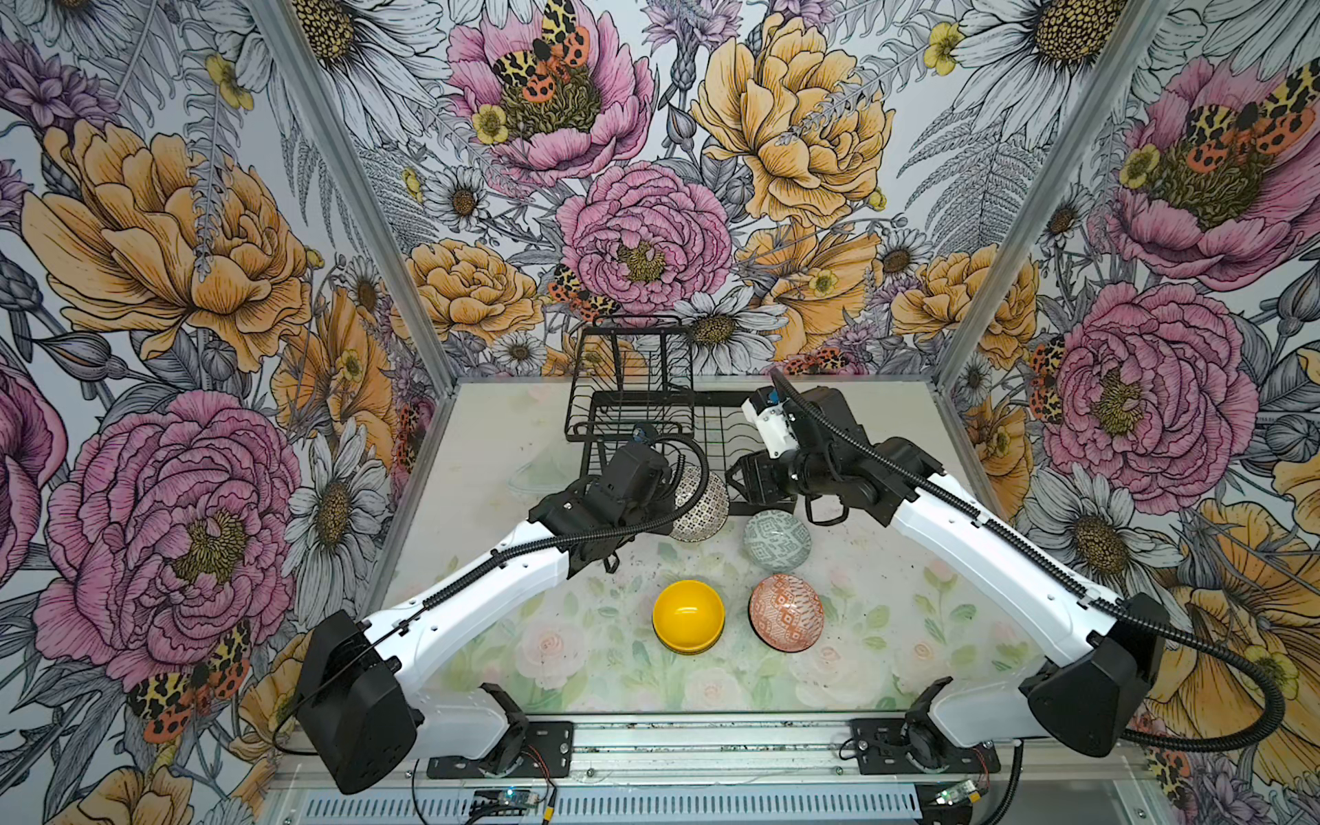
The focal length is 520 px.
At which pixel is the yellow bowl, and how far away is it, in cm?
(689, 614), 84.1 cm
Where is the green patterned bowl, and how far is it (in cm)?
(777, 541), 95.8 cm
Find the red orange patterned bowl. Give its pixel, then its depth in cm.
(786, 612), 86.4 cm
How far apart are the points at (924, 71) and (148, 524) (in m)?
1.18
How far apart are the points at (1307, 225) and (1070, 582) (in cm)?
50.5
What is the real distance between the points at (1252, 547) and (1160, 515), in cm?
11.5
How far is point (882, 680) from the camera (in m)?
0.82
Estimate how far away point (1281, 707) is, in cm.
38.4
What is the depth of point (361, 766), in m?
0.42
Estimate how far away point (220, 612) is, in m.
0.65
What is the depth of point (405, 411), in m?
1.10
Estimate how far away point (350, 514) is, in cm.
91.1
